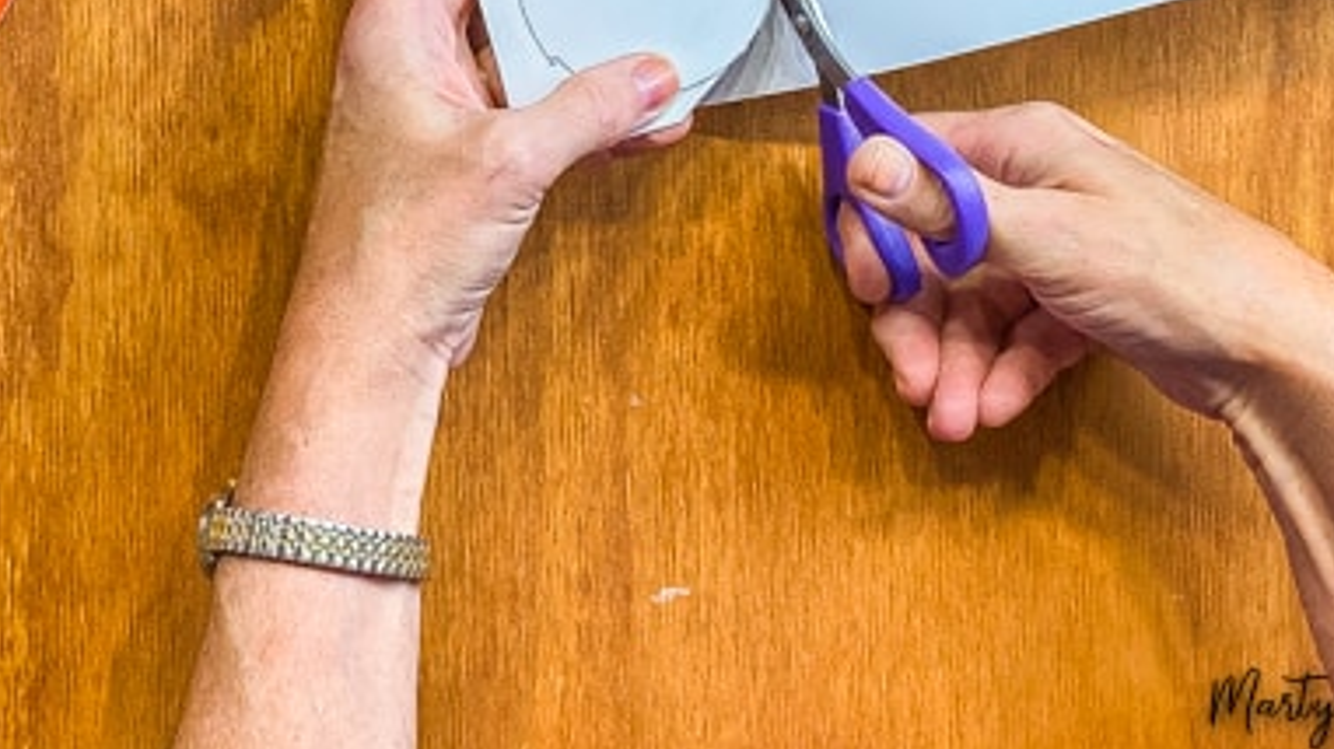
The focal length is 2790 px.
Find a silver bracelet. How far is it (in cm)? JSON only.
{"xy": [309, 544], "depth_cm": 78.8}
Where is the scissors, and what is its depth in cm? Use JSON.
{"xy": [859, 113], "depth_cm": 81.2}
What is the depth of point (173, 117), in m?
0.839
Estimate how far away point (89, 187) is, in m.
0.835
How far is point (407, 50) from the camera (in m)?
0.803
